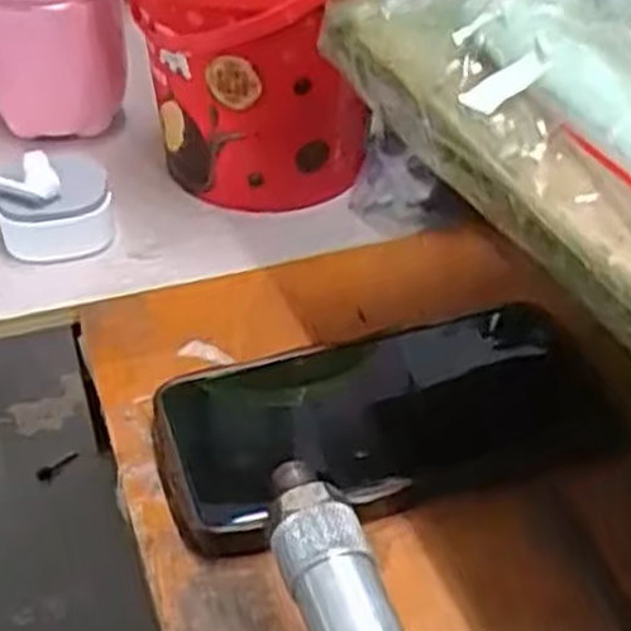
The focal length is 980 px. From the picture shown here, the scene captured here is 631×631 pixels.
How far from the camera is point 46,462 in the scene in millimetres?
1287

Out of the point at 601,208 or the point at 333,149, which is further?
the point at 333,149

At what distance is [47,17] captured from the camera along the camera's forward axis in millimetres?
488

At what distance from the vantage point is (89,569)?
1.174m

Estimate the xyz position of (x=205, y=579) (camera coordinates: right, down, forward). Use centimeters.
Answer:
(-3.7, 8.8, 32.3)

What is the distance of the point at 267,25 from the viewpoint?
41.4 centimetres

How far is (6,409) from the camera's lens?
4.404 feet

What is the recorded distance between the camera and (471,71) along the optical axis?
0.972 ft

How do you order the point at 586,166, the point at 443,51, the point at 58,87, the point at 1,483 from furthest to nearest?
the point at 1,483, the point at 58,87, the point at 443,51, the point at 586,166

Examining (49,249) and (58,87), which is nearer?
(49,249)

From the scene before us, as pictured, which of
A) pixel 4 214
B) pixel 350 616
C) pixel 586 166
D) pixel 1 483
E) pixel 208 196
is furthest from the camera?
pixel 1 483

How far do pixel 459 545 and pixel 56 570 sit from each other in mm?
945

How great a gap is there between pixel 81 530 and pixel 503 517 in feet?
3.149

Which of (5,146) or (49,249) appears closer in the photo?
(49,249)

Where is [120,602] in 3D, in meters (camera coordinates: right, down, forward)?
(-0.228, 0.335, 1.130)

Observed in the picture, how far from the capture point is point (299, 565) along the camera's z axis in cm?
24.5

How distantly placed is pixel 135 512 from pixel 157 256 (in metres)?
0.156

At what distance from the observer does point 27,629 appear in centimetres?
111.8

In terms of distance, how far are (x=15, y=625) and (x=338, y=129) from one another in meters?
0.866

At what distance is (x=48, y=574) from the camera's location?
1.173 metres

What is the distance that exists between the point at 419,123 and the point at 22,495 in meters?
1.082

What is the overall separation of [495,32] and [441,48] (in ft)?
0.055

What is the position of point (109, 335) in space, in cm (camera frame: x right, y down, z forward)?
(-9.4, 0.9, 44.3)
